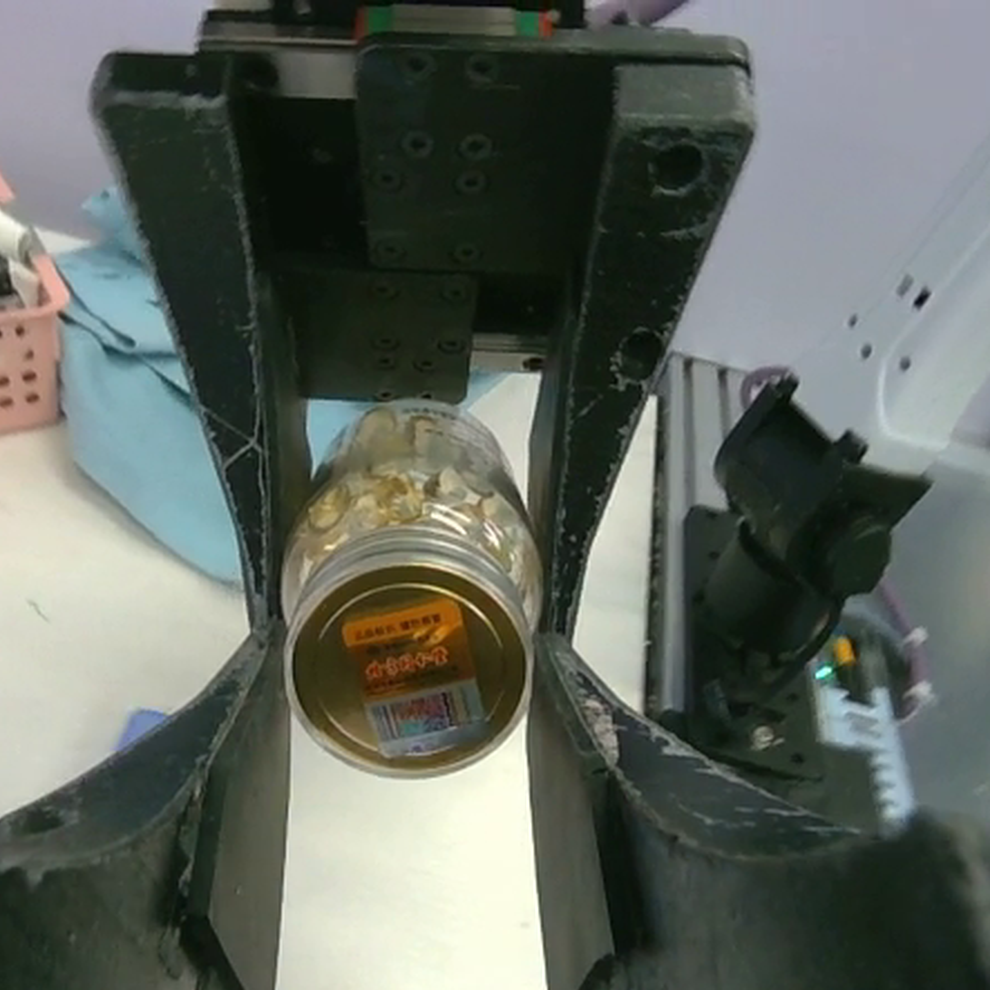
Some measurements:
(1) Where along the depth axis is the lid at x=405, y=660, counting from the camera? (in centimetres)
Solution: 13 cm or so.
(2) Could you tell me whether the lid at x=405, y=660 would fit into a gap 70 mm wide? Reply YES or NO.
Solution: YES
